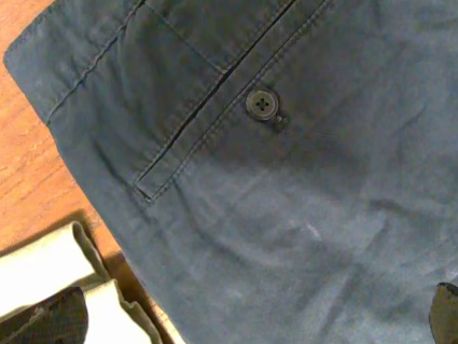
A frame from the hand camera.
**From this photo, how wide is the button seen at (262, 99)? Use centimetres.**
Looks like 1.5 cm.

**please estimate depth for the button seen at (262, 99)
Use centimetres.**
It's about 16.5 cm away.

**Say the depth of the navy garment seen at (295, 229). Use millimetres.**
Roughly 166 mm from the viewpoint.

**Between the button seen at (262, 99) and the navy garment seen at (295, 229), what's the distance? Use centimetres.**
Just about 6.3 cm.

